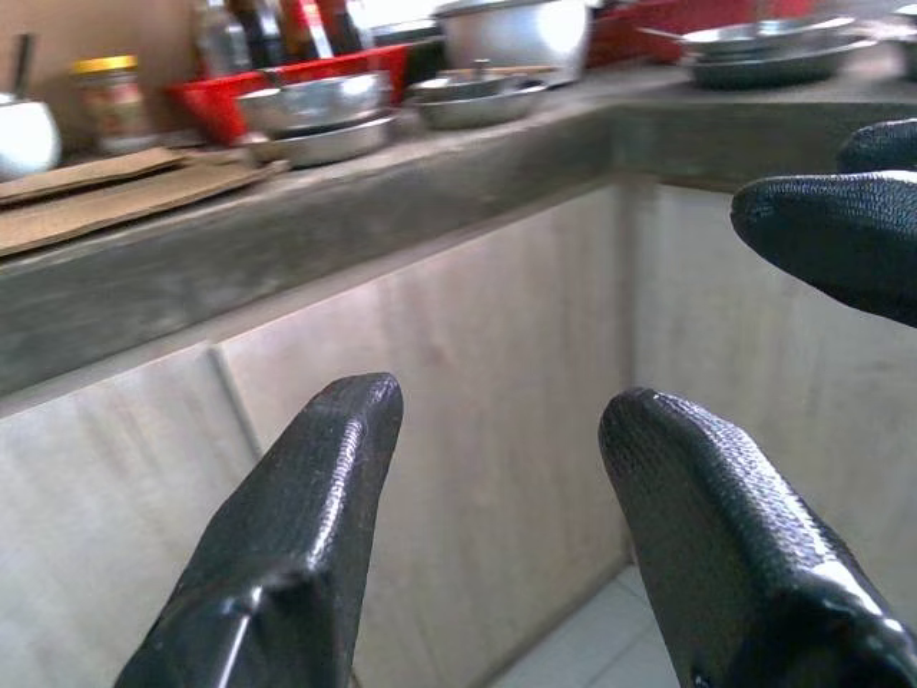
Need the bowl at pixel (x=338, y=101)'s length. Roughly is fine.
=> I'd say 14 cm.
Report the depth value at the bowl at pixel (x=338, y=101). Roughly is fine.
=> Around 52 cm.
